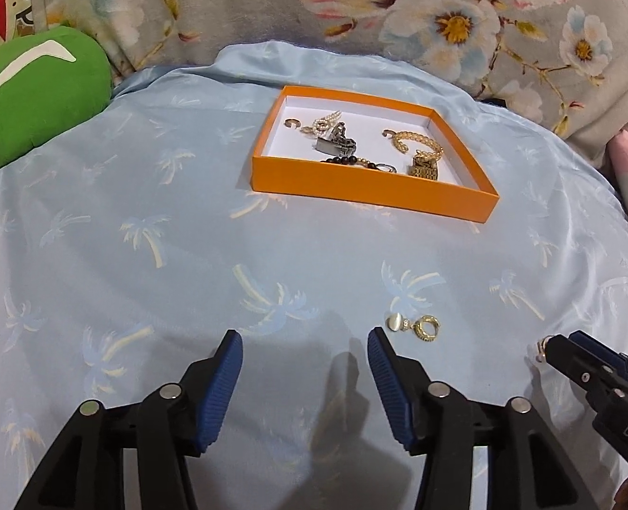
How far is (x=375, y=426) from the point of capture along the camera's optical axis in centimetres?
11.3

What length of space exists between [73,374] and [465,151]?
1.225 feet

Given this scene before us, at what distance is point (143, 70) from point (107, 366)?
53.8 cm

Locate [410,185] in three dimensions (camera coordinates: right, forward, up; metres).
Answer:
(0.074, 0.212, 0.053)

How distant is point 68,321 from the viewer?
0.398ft

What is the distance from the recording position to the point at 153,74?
1.325ft

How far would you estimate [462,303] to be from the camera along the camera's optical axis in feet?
0.55

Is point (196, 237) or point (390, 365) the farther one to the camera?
point (196, 237)

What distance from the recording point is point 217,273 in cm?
16.3

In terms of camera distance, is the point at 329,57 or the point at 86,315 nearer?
the point at 86,315

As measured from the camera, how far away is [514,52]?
1.150 ft

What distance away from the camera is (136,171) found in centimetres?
22.8

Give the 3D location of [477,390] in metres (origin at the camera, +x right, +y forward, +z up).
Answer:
(0.089, 0.127, -0.072)

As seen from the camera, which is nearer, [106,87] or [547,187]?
[547,187]

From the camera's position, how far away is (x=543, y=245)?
22.6 centimetres

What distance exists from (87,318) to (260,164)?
0.16 meters

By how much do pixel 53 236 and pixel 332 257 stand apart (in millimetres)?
216

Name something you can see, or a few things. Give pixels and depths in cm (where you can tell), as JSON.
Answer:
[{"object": "braided gold bracelet", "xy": [415, 138]}, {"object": "pale oval stone", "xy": [396, 322], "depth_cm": 14.9}]
